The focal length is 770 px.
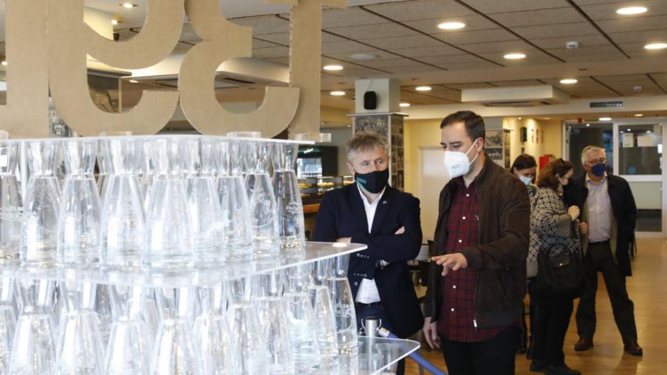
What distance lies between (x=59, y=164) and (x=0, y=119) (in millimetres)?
283

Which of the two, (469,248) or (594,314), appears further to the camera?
(594,314)

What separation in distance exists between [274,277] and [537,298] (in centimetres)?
444

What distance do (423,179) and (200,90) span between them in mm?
16037

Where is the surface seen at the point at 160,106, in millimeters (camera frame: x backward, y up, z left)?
(-2084, 219, 469)

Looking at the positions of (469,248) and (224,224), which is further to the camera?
(469,248)

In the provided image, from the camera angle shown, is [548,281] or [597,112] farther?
[597,112]

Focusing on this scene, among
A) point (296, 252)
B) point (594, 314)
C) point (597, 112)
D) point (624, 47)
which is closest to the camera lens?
point (296, 252)

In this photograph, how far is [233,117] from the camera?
2.17 m

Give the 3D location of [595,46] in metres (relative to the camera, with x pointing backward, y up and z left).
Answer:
(-8.19, 1.51, -2.81)

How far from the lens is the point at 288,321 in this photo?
1.84 meters

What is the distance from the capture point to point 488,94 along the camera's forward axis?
13.0 metres

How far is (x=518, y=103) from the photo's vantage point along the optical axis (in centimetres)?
1337

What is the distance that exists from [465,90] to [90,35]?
11.3 metres

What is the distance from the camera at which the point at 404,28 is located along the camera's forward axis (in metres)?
6.90

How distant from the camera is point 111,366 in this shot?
5.19 ft

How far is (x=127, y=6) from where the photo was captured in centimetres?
594

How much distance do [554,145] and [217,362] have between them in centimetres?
1853

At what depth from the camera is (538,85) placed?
1254cm

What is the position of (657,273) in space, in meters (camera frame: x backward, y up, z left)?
(-11.59, -1.31, -4.92)

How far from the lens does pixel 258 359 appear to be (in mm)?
1662

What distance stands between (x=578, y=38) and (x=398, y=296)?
5.20 metres

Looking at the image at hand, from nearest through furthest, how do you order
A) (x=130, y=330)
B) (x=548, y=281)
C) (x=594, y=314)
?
(x=130, y=330) < (x=548, y=281) < (x=594, y=314)
